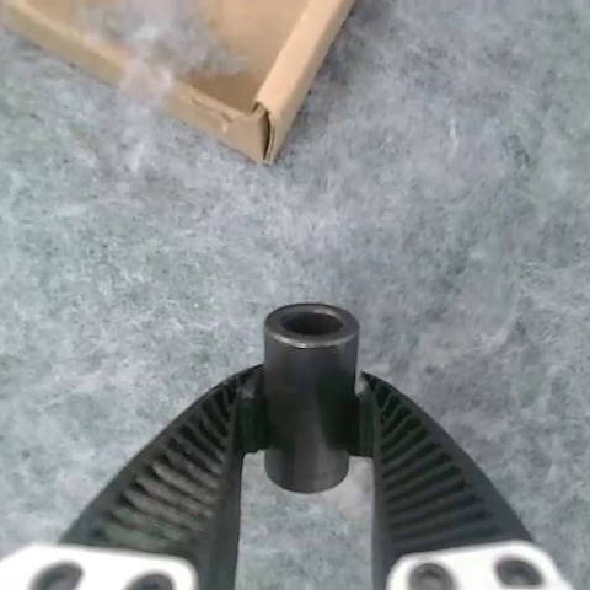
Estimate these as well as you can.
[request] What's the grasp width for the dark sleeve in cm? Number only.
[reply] 2.0
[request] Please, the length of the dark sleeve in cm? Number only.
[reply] 4.1
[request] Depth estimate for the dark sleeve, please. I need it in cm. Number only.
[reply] 10.9
